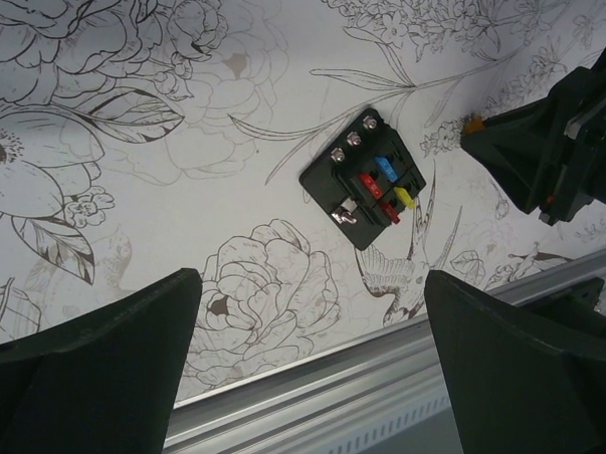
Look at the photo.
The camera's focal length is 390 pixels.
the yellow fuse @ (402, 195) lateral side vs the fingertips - right
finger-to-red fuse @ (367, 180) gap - 11.8 cm
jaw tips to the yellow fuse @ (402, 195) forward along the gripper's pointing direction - 11.0 cm
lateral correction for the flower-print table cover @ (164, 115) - 7.3 cm to the left
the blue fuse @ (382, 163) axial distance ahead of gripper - 11.1 cm
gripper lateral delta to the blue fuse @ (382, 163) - 4.9 cm to the right
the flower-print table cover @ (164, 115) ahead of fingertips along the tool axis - 9.5 cm
